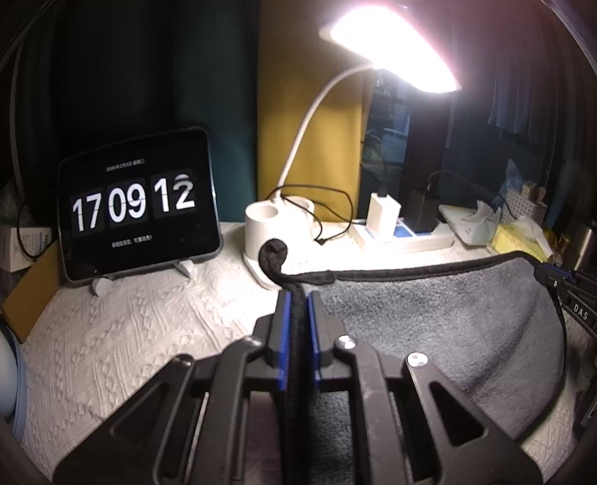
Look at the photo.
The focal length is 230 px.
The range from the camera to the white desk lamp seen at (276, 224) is 10.5 inches.
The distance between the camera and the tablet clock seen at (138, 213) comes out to 9.7 inches.
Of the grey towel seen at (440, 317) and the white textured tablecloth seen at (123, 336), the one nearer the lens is the grey towel.
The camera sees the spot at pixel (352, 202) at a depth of 13.6 inches.
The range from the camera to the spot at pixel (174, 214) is 10.5 inches.
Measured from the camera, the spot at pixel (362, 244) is 12.8 inches away.
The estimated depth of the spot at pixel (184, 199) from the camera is 10.7 inches.
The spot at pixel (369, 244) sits 12.4 inches from the camera.
